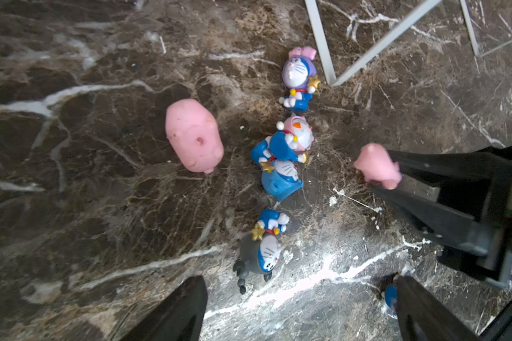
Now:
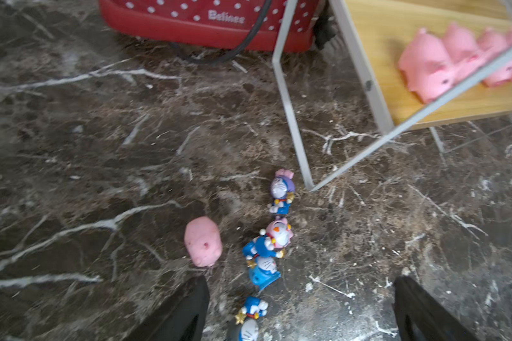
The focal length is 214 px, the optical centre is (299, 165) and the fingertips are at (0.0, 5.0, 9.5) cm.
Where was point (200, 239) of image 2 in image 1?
[190, 131]
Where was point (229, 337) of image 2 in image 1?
[245, 256]
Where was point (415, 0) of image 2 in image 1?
out of view
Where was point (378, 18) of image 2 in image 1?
out of view
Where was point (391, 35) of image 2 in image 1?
out of view
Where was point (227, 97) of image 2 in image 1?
out of view
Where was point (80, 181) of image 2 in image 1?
out of view
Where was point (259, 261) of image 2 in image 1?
[276, 165]
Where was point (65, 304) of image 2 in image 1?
out of view
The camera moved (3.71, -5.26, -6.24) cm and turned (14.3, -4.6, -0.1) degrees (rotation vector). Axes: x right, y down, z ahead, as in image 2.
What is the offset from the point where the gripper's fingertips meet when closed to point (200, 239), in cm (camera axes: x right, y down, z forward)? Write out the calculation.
Same point in image 1: (190, 131)
Lens distortion: small, but non-square pixels can throw off triangulation
Depth ≈ 20.6 cm
Right of the camera ≈ -9.6 cm
Down from the camera ≈ 6.7 cm
Offset = (right, down, depth) - fingertips = (-9.6, 6.7, 20.6) - (0.0, 5.0, 9.5) = (-9.6, 1.7, 11.1) cm
Between the fingers? no
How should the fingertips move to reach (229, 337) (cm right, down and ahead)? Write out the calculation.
Same point in image 1: (245, 256)
Lens distortion: small
Without the rotation = (245, 256) rotated by (-14.3, 4.6, 0.1) degrees = (256, 326)
Disparity in x = 256 - 229 = 27 px
Pixels from centre = 256 - 299 = -43 px
Depth = (focal length × move right - pixels from centre × move ahead) / disparity = (214 × 3.71 - (-43) × (-6.24)) / 27 = (793.94 - 268.32) / 27 = 525.62 / 27 = 19.5 cm
Right of the camera ≈ -6.4 cm
Down from the camera ≈ 14.7 cm
Offset = (right, down, depth) - fingertips = (-6.4, 14.7, 19.5) - (0.0, 5.0, 9.5) = (-6.4, 9.7, 10.0) cm
Between the fingers? no
